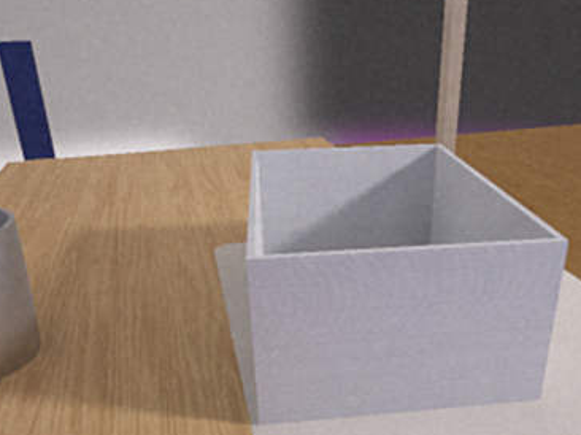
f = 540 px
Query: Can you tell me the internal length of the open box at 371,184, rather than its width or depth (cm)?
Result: 26
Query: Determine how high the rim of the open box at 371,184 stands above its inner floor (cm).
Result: 12
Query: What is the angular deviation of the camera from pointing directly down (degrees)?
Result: 69
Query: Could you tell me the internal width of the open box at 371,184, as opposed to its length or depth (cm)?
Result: 19
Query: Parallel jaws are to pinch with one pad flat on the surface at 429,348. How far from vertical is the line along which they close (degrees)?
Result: 90
